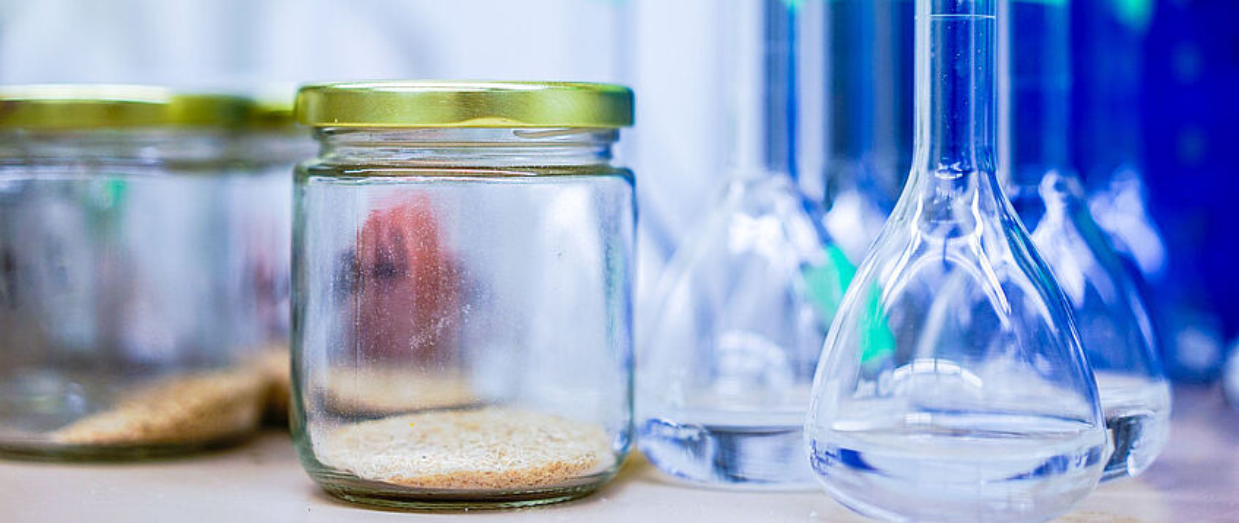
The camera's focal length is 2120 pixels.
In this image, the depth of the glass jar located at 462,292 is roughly 448 millimeters.
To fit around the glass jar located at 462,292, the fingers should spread 71 millimeters.
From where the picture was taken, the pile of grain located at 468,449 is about 443 millimeters away.
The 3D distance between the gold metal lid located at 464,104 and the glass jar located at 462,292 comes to 40 millimeters.
